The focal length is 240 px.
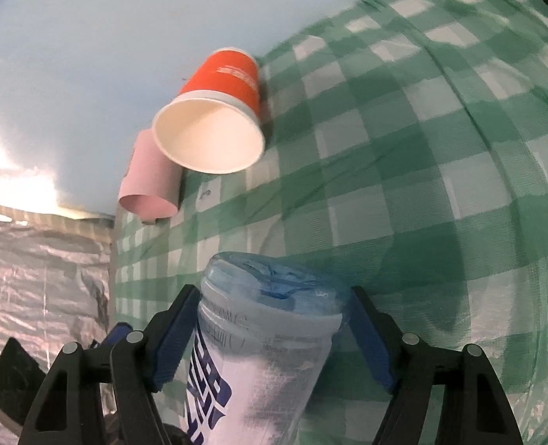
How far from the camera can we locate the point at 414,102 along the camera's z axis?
0.116 meters

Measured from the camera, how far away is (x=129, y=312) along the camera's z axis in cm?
33.9

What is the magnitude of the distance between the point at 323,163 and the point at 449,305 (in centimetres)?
11.4

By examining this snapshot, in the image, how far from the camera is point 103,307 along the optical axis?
54.2cm

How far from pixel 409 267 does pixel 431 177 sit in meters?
0.048

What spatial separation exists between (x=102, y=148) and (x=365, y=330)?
47.6 cm

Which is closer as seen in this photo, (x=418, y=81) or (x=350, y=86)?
(x=418, y=81)

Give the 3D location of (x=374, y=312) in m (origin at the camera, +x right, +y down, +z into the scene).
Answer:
(0.042, 0.038, 0.090)

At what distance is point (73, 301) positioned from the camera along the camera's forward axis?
484 mm

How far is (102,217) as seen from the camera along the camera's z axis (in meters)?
0.602

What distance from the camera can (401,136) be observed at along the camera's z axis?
0.120 m

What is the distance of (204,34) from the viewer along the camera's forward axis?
7.94 inches

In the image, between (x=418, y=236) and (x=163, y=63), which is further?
(x=163, y=63)

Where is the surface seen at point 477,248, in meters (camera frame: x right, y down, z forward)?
(0.095, 0.012, 0.083)

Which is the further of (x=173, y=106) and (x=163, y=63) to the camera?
(x=163, y=63)

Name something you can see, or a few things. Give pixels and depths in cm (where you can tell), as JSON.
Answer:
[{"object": "grey floor", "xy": [38, 287]}, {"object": "cup", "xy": [258, 369], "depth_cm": 8.0}]

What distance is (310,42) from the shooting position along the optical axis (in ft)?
0.618

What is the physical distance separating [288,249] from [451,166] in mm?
112
